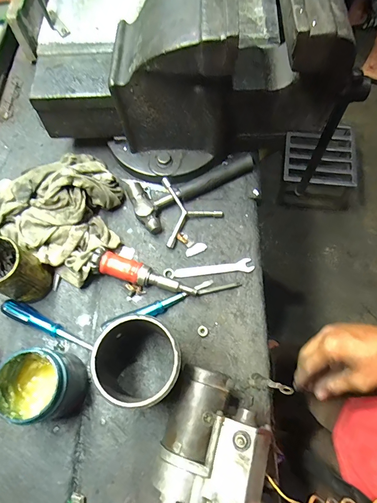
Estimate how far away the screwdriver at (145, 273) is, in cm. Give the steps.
Edges: (91, 258), (197, 293)
Actual size across the line of sight ≈ 18.9 cm
Size in pixels = sqrt((197 - 91)^2 + (293 - 258)^2) = 112 px
Focal length ≈ 310 px
Distance = focal length * actual size / size in pixels = 310 * 18.9 / 112 = 52.3 cm
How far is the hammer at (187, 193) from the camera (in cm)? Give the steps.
Edges: (127, 195), (254, 164)
Actual size across the line of sight ≈ 25.0 cm
Size in pixels = sqrt((254 - 127)^2 + (195 - 164)^2) = 131 px
Distance = focal length * actual size / size in pixels = 310 * 25.0 / 131 = 59.2 cm
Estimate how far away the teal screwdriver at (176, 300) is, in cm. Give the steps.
Edges: (102, 328), (225, 285)
Actual size across the line of sight ≈ 21.6 cm
Size in pixels = sqrt((225 - 102)^2 + (328 - 285)^2) = 130 px
Distance = focal length * actual size / size in pixels = 310 * 21.6 / 130 = 51.5 cm
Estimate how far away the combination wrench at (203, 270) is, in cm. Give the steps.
Edges: (163, 271), (253, 265)
Actual size across the line of sight ≈ 15.9 cm
Size in pixels = sqrt((253 - 163)^2 + (271 - 265)^2) = 90 px
Distance = focal length * actual size / size in pixels = 310 * 15.9 / 90 = 54.8 cm
